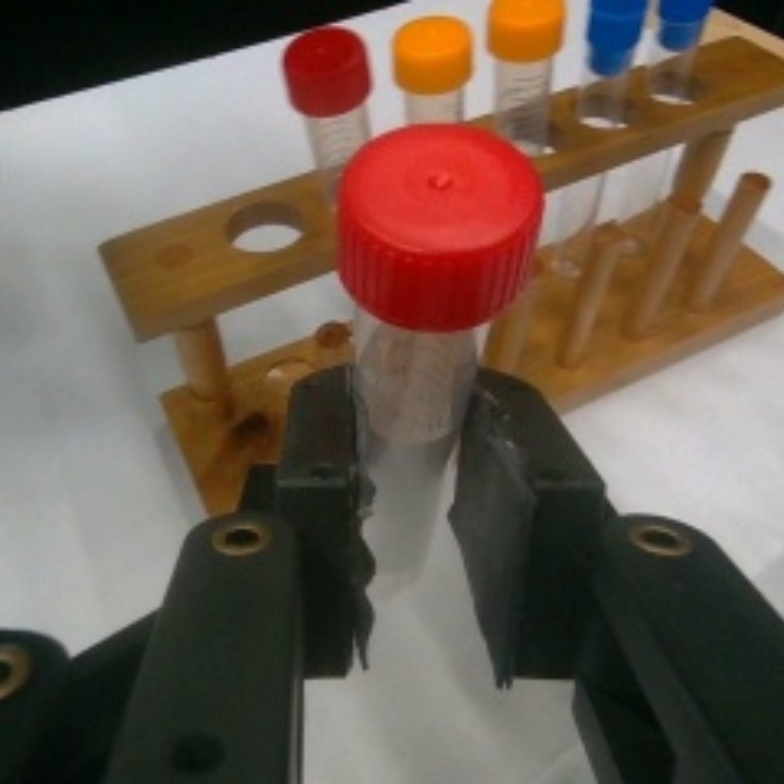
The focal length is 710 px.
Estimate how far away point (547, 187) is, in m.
0.21
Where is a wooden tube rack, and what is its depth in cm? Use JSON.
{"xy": [184, 276], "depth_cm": 18.7}
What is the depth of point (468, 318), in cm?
6.3
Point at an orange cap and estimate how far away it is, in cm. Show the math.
Position in the image: (432, 50)
Opposite edges: (393, 55), (472, 55)
Apparent span = 472 − 393 = 79 px
True span ≈ 2.0 cm
Depth = focal length × true span / apparent span = 710 × 2.0 / 79 = 18.0 cm
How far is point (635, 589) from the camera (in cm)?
6.2
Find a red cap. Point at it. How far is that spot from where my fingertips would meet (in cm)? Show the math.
Where the fingertips would meet: pixel (394, 432), depth ≈ 11.2 cm
Red cap: pixel (439, 213), depth ≈ 5.6 cm
Ahead = object depth − fingertip depth = 5.6 − 11.2 = -5.6 cm
Right of the fingertips ≈ -0.1 cm
Down from the fingertips ≈ -2.1 cm
Straight-line distance = √(ahead² + right² + down²) = √((-5.6)² + (-0.1)² + (-2.1)²) = 6.0 cm
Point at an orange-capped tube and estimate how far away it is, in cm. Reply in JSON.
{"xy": [521, 109], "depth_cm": 20.8}
